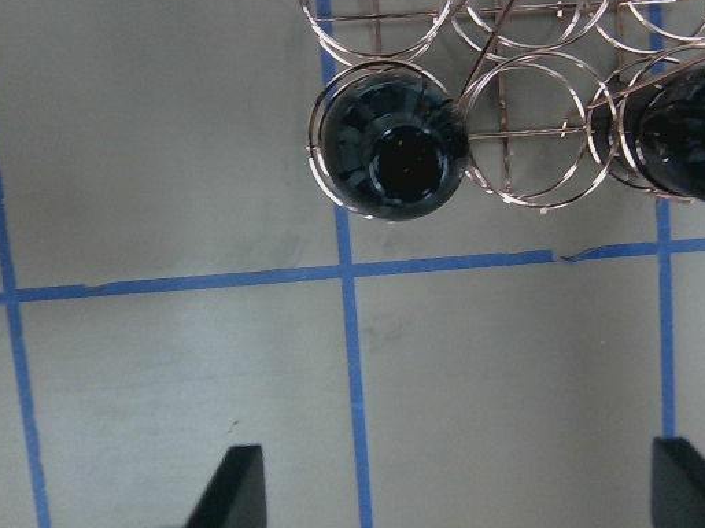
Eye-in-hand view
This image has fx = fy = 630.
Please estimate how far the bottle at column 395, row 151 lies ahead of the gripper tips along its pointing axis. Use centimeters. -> 5.3cm
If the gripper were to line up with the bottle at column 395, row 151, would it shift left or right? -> left
